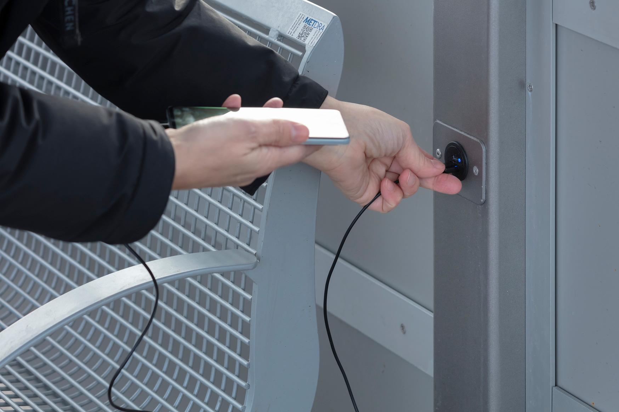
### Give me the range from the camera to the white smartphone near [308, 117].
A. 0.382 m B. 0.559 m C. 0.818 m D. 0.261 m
C

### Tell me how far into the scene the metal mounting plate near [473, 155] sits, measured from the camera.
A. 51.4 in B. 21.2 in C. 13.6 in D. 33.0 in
D

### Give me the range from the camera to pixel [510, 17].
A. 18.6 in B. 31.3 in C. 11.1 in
B

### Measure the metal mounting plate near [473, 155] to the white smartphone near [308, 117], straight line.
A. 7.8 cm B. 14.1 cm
B

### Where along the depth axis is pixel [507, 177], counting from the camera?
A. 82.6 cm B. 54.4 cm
A

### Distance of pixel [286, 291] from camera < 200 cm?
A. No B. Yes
B

